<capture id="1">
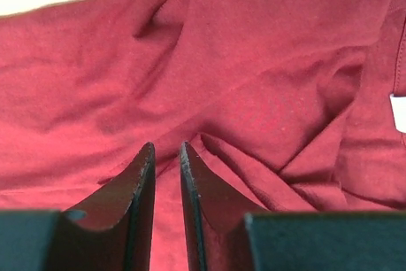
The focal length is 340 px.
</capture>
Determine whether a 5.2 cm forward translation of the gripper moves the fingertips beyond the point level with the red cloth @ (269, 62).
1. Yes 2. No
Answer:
2
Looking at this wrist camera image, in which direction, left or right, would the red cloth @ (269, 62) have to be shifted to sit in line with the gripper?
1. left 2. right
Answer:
1
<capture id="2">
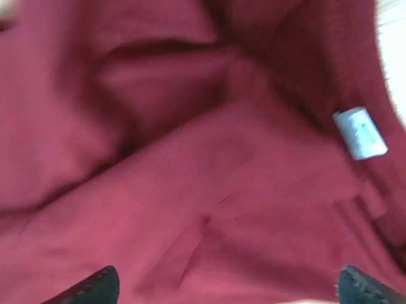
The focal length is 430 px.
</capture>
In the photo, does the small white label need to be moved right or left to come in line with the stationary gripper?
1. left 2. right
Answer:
1
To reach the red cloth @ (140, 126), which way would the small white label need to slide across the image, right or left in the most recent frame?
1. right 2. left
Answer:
2
